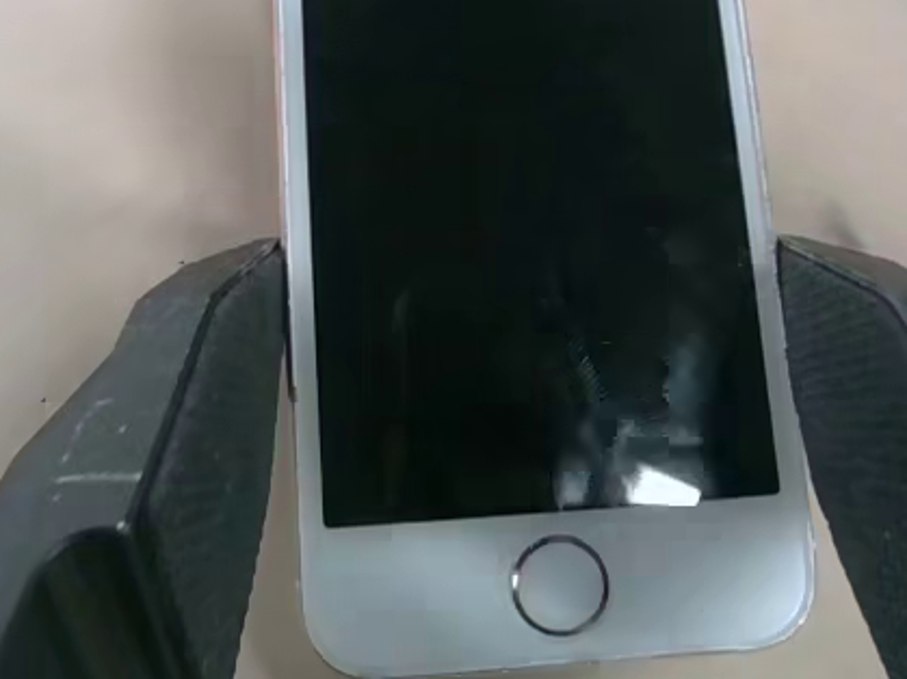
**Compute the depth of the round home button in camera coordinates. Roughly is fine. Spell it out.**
Nine centimetres

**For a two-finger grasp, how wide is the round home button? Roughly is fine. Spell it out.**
One centimetre

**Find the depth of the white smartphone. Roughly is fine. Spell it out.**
Nine centimetres

